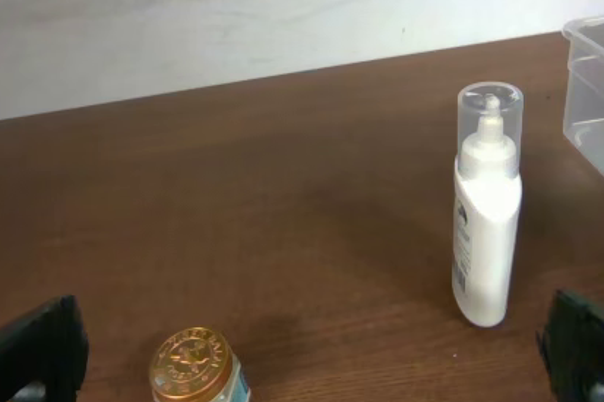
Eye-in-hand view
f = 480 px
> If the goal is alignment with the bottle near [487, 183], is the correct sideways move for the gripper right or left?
right
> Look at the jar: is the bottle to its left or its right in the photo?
right
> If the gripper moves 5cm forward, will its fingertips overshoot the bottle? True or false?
false
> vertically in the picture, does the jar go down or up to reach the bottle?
up
